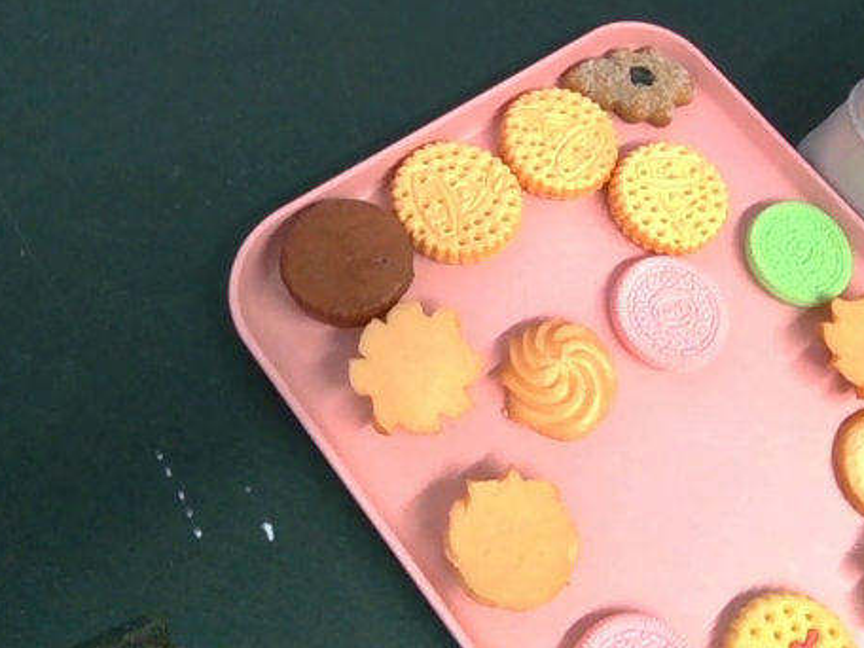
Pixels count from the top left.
Prompt: Which way should the camera pan to bring the pink tray at pixel column 713, row 516 to the centre of the view, right or left?
[A] left [B] right
Response: [B]

Prompt: If a hook dragged the pink tray at pixel column 713, row 516 horizontally until it reached the nearer side edge of the picture, would it move right or left?
[A] right [B] left
Response: [A]

